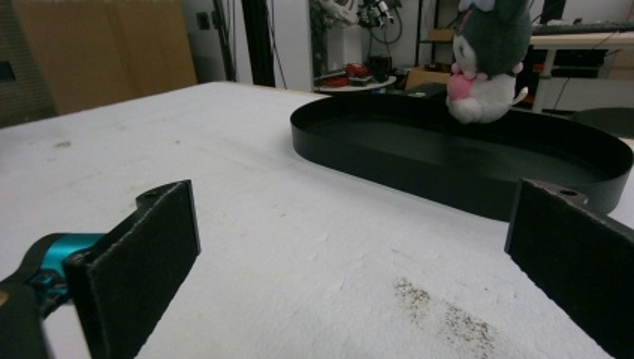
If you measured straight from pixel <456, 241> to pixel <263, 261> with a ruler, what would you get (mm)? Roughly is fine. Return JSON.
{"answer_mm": 119}
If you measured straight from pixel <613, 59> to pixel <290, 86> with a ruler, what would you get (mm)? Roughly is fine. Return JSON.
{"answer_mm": 1872}
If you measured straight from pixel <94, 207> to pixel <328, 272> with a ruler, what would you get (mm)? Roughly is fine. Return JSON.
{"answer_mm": 209}
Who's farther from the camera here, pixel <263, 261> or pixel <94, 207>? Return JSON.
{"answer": "pixel <94, 207>"}
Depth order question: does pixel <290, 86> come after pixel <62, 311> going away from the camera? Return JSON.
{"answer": true}
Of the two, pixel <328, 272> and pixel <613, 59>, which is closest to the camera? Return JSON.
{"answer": "pixel <328, 272>"}
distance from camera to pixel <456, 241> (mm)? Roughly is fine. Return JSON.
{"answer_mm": 200}
